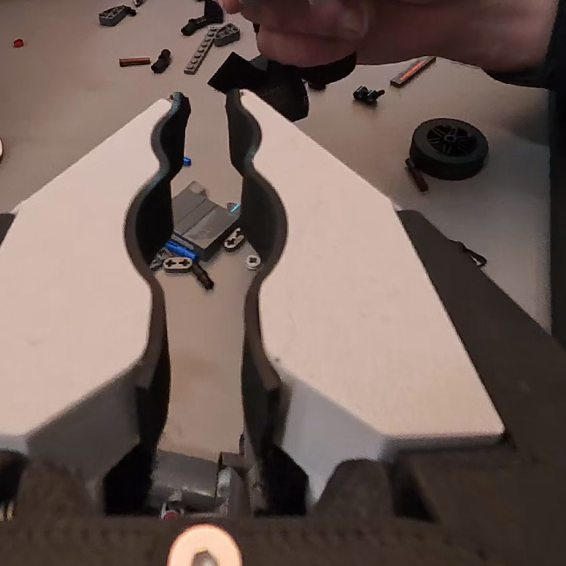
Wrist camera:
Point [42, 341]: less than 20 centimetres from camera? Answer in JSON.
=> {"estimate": true}
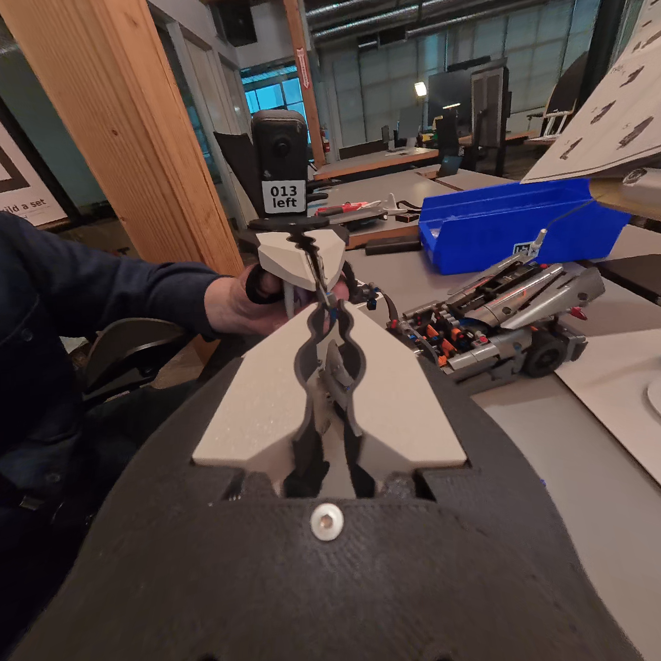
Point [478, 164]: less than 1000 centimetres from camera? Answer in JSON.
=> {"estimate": true}
